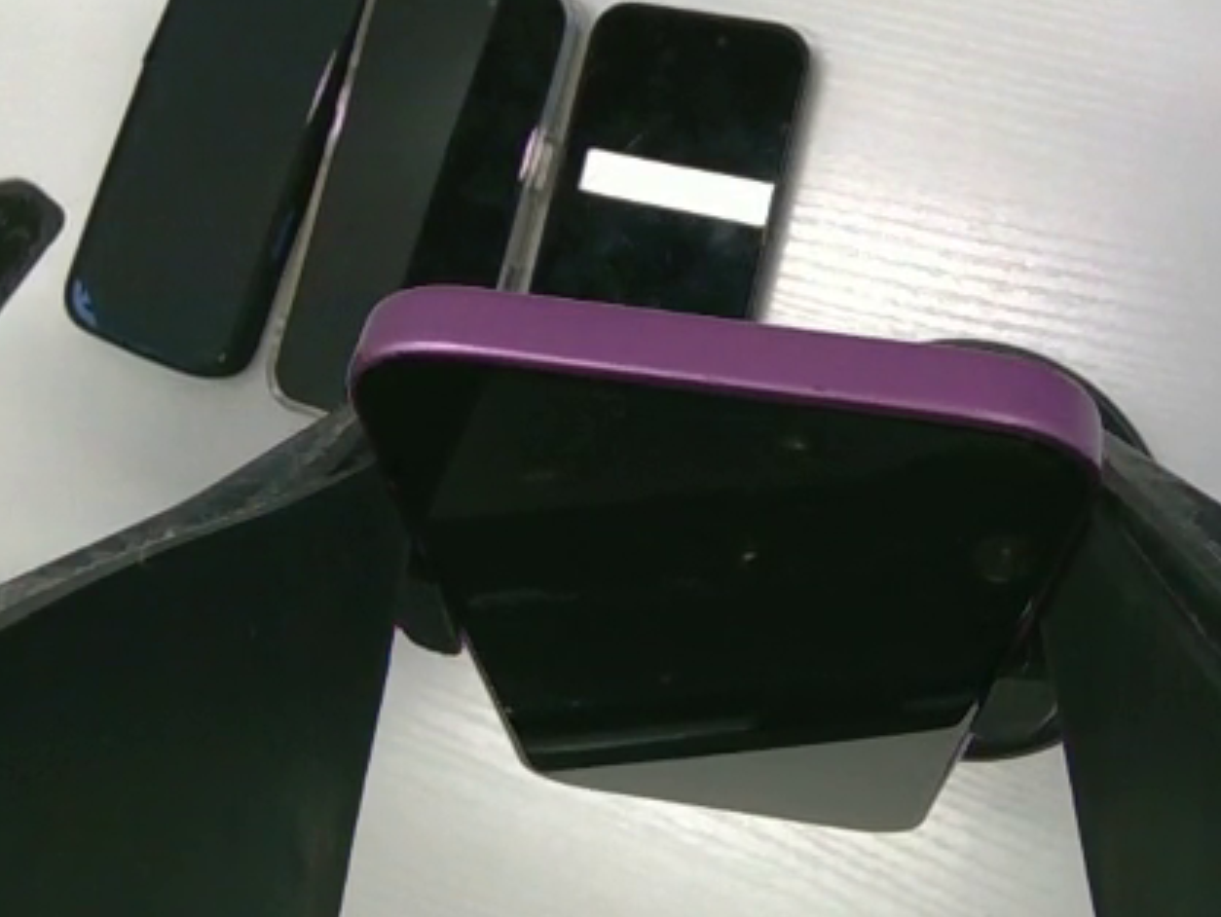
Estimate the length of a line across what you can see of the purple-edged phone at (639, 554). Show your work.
Physical size ≈ 6.7 cm
Edges: (409, 526), (1038, 604)
Size in pixels = √((1038 − 409)² + (604 − 526)²) = 634 px
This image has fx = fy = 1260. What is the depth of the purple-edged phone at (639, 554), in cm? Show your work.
Distance from the camera = focal length × physical size ÷ size in pixels = 1260 × 6.7 ÷ 634 = 13.3 cm
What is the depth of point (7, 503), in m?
0.435
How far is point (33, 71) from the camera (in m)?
0.456
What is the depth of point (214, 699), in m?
0.089
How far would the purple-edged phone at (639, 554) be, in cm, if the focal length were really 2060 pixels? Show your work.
Distance from the camera = focal length × physical size ÷ size in pixels = 2060 × 6.7 ÷ 634 = 21.8 cm
